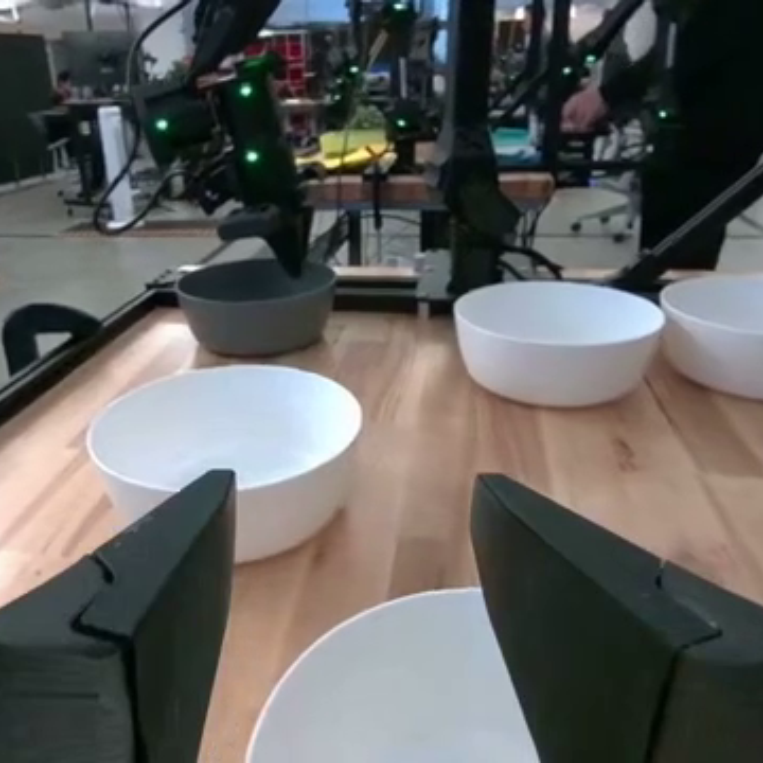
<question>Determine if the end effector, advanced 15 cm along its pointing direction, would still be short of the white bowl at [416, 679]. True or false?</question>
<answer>false</answer>
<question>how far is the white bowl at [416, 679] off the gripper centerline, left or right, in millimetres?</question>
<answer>right by 33 mm</answer>
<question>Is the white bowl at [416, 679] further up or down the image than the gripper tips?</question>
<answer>down</answer>
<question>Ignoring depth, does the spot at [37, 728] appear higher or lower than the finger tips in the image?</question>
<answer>lower</answer>
